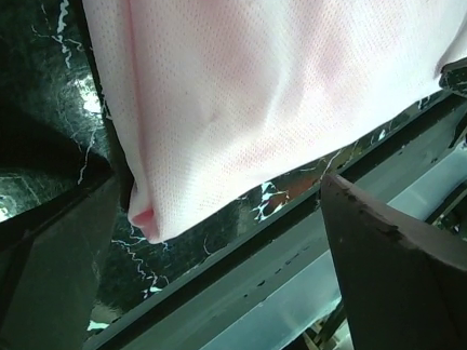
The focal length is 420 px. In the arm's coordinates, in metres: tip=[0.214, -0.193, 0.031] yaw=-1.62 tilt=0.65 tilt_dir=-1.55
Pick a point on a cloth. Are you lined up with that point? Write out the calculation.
Cloth: at (277, 5)
Going straight down, the gripper lands at: (207, 169)
Offset right in the image: about 0.021 m
Offset up in the image: about 0.062 m
Image right, in the arm's axes = (cos(yaw), sin(yaw)) = (cos(-1.62), sin(-1.62)) = (-0.049, -0.999)
Image up, in the arm's axes = (-sin(yaw), cos(yaw)) = (0.999, -0.049)
Move = offset right * image right + offset up * image up = 0.021 * (-0.049, -0.999) + 0.062 * (0.999, -0.049) = (0.061, -0.024) m
Goal = tip + move = (0.214, -0.193) + (0.061, -0.024) = (0.275, -0.217) m
Distance to move = sqrt(0.061^2 + (-0.024)^2) = 0.066 m
Lined up (within 0.02 m)? 0.066 >= 0.02, so no
